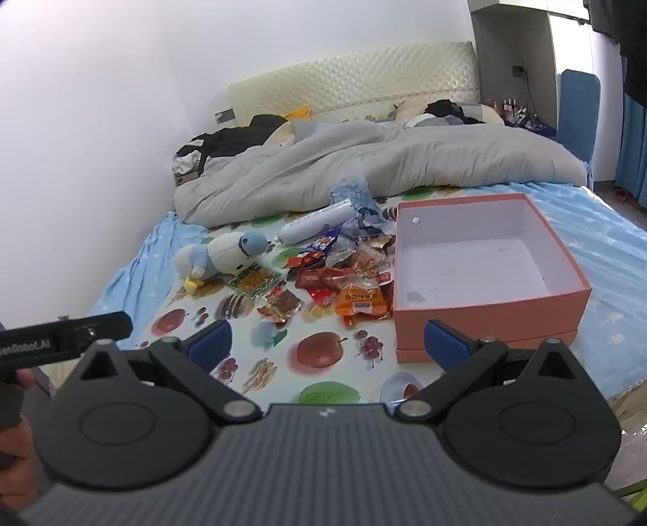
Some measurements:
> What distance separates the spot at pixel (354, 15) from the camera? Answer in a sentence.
I'd estimate 1.64 metres.
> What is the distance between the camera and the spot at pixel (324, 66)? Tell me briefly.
1.81 metres or so.
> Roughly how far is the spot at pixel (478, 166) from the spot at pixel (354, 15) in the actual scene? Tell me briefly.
Roughly 1.63 metres.
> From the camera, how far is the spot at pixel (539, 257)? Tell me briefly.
0.51 metres, roughly.
